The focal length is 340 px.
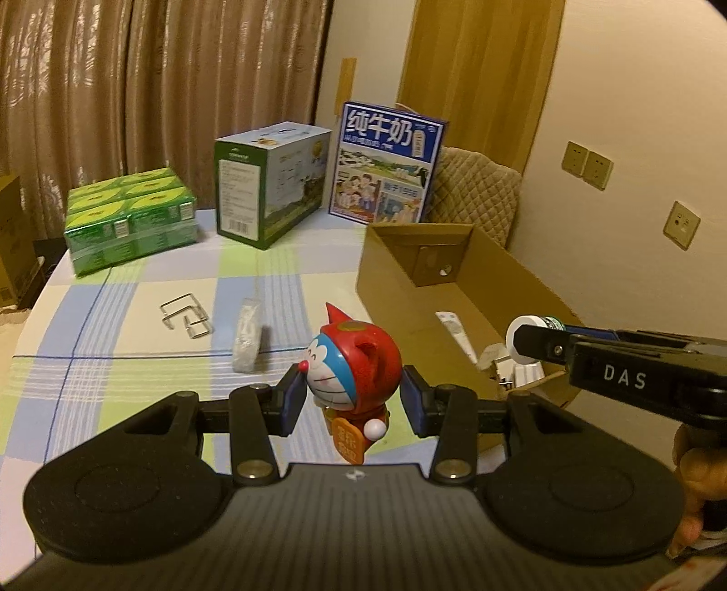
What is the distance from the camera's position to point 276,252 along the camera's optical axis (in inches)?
25.67

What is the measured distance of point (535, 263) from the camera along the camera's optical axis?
0.99 meters

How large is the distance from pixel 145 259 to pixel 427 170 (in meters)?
0.60

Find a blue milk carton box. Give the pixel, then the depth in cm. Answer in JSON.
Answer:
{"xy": [386, 163], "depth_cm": 70.7}

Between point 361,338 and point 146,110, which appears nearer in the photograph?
point 361,338

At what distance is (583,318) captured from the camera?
82.0cm

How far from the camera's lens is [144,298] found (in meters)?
0.48

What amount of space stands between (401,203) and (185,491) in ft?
2.45

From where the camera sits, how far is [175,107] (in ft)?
3.90

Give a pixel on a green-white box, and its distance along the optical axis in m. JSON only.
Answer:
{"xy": [273, 182], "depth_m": 0.585}

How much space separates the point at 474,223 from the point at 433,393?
0.92 meters

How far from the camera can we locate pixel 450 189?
861 mm

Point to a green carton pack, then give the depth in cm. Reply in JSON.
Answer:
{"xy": [132, 218], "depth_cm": 50.3}

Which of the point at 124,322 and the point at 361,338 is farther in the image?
the point at 124,322

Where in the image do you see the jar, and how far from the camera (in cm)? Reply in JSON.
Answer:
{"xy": [516, 336], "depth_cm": 18.9}

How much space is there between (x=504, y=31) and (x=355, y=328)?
3.201 feet

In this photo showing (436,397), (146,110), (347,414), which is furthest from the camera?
(146,110)

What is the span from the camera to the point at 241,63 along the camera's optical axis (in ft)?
3.88

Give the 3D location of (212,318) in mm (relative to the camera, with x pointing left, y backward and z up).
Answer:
(214, -478, -44)

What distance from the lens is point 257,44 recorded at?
112.8 cm

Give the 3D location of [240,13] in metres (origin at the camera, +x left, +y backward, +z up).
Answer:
(0.489, -1.034, 1.182)
